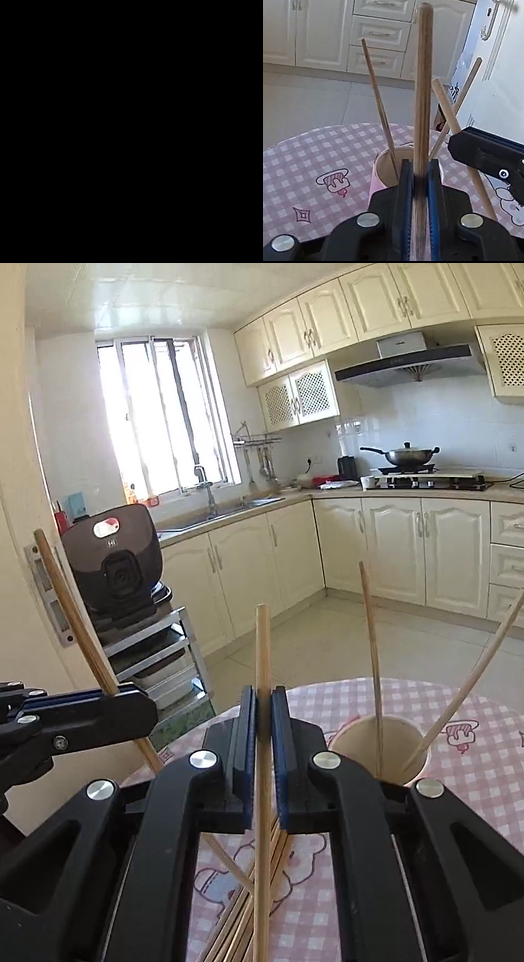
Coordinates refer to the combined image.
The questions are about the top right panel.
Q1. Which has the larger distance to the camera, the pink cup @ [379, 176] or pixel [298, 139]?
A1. pixel [298, 139]

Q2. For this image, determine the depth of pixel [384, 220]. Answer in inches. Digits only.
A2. 3.3

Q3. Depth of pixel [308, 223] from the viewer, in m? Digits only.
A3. 0.340

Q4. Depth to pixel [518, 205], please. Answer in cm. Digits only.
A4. 40.8

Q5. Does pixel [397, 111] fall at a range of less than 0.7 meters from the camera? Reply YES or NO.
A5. NO

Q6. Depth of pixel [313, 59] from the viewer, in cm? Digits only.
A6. 191.5

